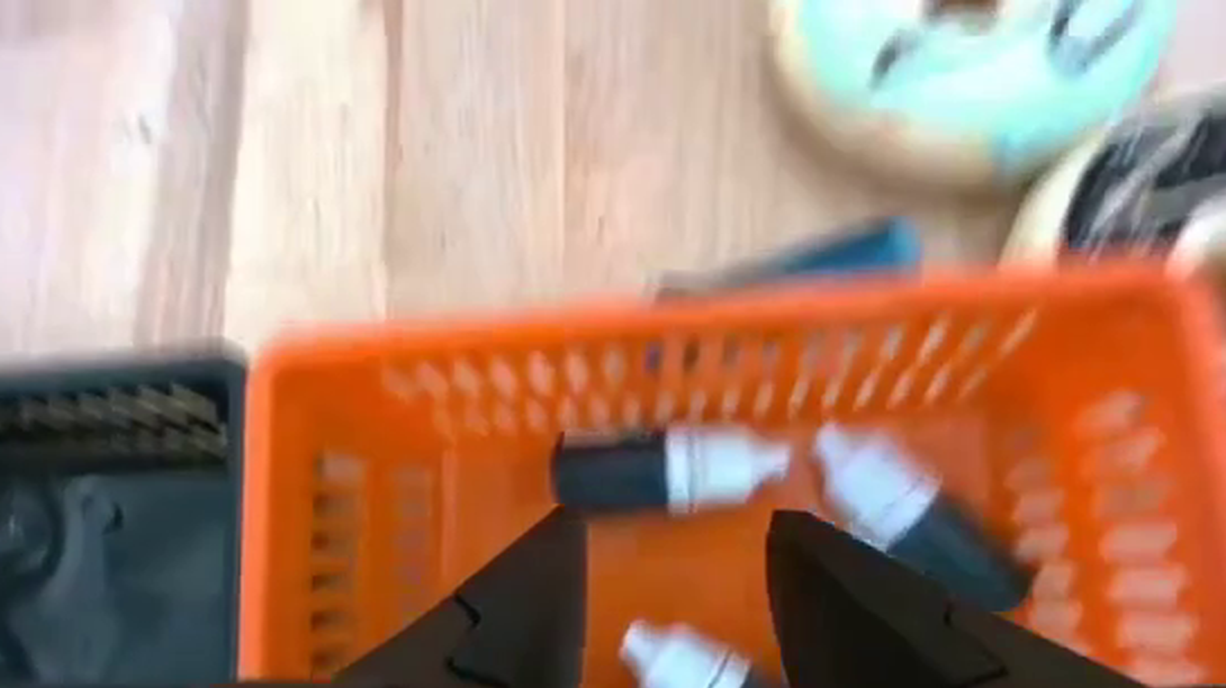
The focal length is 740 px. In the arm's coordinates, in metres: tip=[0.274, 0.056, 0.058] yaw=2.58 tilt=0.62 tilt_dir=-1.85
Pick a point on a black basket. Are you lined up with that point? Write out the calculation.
Black basket: at (19, 437)
Going straight down, the gripper lands at: (702, 553)
Offset right in the picture ~ -0.156 m
Offset up in the picture ~ 0.026 m
Picture right, in the arm's axes = (cos(yaw), sin(yaw)) = (cos(2.58), sin(2.58)) = (-0.846, 0.533)
Picture up, in the arm's axes = (-sin(yaw), cos(yaw)) = (-0.533, -0.846)
Move = offset right * picture right + offset up * picture up = -0.156 * (-0.846, 0.533) + 0.026 * (-0.533, -0.846) = (0.118, -0.105) m
Goal = tip + move = (0.274, 0.056) + (0.118, -0.105) = (0.392, -0.049) m
Length of the move = sqrt(0.118**2 + (-0.105)**2) = 0.158 m
Lined up (within 0.02 m)? 0.158 >= 0.02, so no
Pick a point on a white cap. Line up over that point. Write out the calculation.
White cap: at (723, 462)
Going straight down, the gripper lands at: (702, 553)
Offset right in the picture ~ 0.006 m
Offset up in the picture ~ 0.018 m
Picture right, in the arm's axes = (cos(yaw), sin(yaw)) = (cos(2.58), sin(2.58)) = (-0.846, 0.533)
Picture up, in the arm's axes = (-sin(yaw), cos(yaw)) = (-0.533, -0.846)
Move = offset right * picture right + offset up * picture up = 0.006 * (-0.846, 0.533) + 0.018 * (-0.533, -0.846) = (-0.015, -0.012) m
Goal = tip + move = (0.274, 0.056) + (-0.015, -0.012) = (0.259, 0.044) m
Length of the move = sqrt((-0.015)**2 + (-0.012)**2) = 0.019 m
Lined up to begin with (within 0.02 m)? 0.019 < 0.02, so yes
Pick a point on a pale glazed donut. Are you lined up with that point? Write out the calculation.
Pale glazed donut: at (948, 97)
Going straight down, the gripper lands at: (702, 553)
Offset right in the picture ~ 0.054 m
Offset up in the picture ~ 0.088 m
Picture right, in the arm's axes = (cos(yaw), sin(yaw)) = (cos(2.58), sin(2.58)) = (-0.846, 0.533)
Picture up, in the arm's axes = (-sin(yaw), cos(yaw)) = (-0.533, -0.846)
Move = offset right * picture right + offset up * picture up = 0.054 * (-0.846, 0.533) + 0.088 * (-0.533, -0.846) = (-0.093, -0.046) m
Goal = tip + move = (0.274, 0.056) + (-0.093, -0.046) = (0.181, 0.010) m
Length of the move = sqrt((-0.093)**2 + (-0.046)**2) = 0.104 m
Lined up (within 0.02 m)? 0.104 >= 0.02, so no
